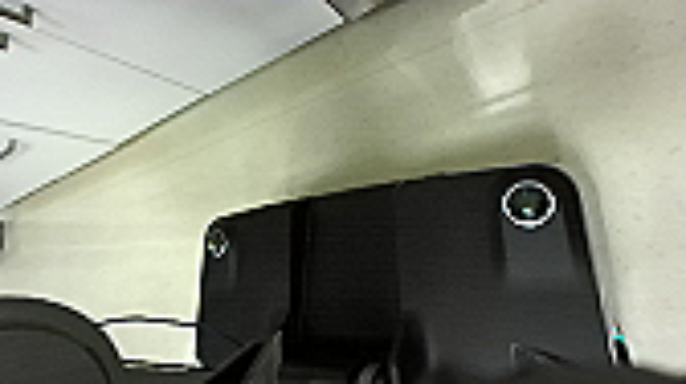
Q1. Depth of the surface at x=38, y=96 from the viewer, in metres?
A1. 0.939

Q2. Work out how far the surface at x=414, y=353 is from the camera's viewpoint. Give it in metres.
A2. 0.463

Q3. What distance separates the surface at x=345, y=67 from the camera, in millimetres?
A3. 935

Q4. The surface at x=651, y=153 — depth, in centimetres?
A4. 60.1

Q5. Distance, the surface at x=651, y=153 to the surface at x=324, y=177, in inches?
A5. 25.3

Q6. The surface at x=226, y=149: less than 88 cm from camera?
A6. Nope.

